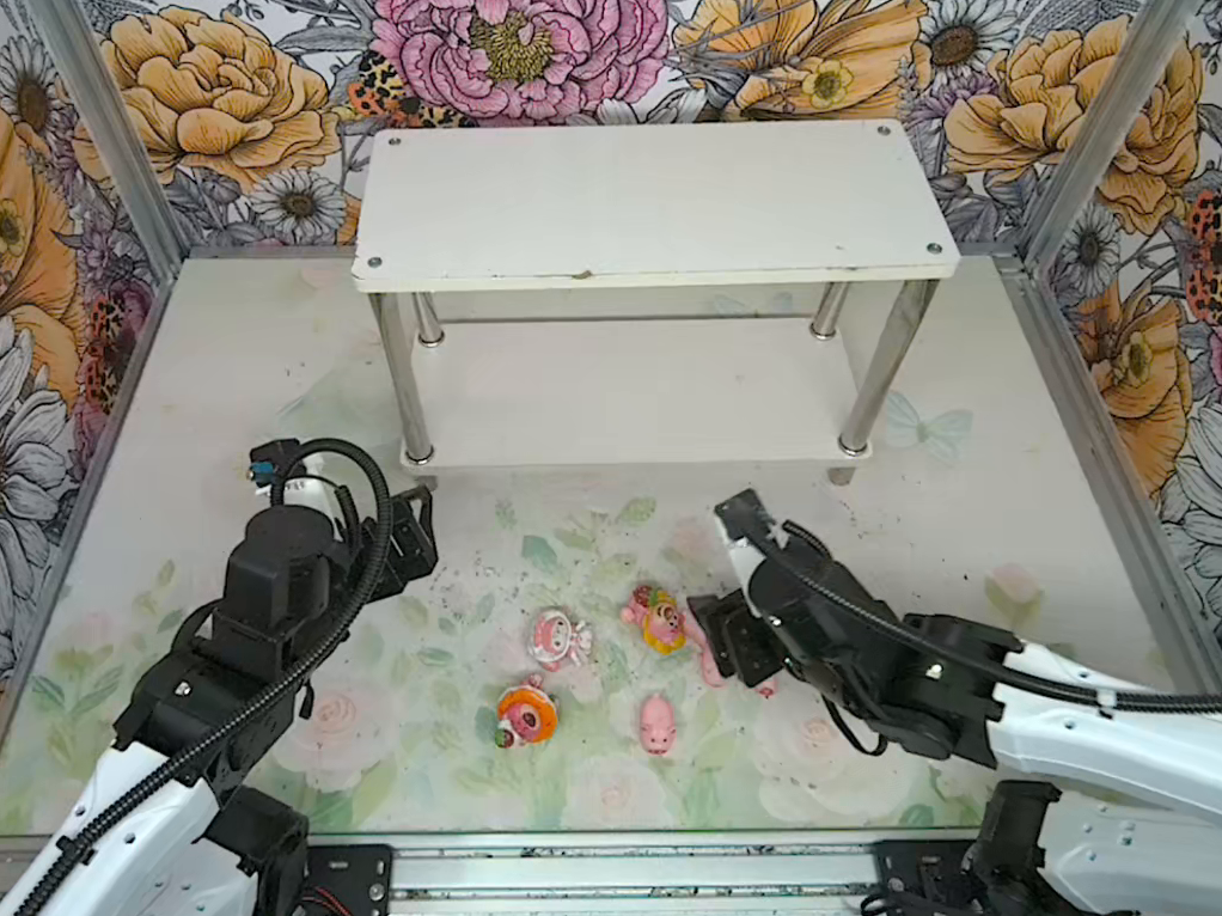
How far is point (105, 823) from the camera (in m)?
0.492
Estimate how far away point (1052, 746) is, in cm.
52.8
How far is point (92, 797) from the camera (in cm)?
50.4
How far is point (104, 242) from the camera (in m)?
1.095
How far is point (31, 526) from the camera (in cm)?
94.6
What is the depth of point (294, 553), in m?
0.574
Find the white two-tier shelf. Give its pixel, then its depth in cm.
(714, 294), 117.0 cm
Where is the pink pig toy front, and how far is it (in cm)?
(658, 724), 82.3 cm
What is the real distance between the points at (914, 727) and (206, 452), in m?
0.778
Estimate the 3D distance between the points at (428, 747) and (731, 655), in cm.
30.6
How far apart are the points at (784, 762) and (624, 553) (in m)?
0.245
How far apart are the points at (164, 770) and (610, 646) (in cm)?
47.6
